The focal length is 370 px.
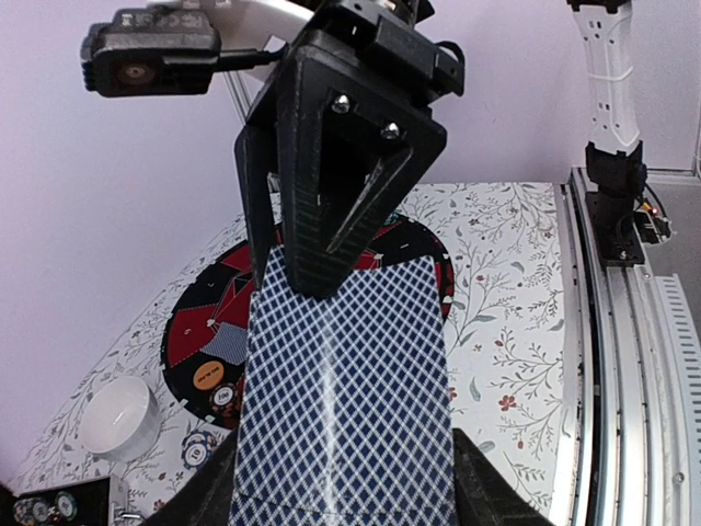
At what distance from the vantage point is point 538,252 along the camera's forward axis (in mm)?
495

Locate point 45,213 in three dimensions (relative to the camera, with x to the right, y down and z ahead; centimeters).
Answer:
(-49.1, -7.3, 46.8)

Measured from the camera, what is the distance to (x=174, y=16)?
10.6 cm

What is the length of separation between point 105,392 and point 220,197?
540 millimetres

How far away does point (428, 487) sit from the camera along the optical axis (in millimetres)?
72

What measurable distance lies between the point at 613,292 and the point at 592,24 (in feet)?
1.06

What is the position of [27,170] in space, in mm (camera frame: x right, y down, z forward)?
(-507, -139, 432)

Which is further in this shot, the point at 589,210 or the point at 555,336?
the point at 589,210

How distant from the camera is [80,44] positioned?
473 millimetres

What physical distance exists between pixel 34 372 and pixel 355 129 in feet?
2.13

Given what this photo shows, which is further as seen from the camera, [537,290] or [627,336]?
[537,290]

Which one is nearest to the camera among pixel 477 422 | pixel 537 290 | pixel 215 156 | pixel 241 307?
pixel 477 422

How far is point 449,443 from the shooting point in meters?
0.08

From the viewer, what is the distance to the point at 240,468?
0.08 metres

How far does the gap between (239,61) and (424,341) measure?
0.13 metres

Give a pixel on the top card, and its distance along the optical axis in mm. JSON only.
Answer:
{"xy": [348, 395], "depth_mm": 92}

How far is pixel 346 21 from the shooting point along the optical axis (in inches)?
4.43

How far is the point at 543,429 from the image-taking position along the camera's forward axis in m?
0.30
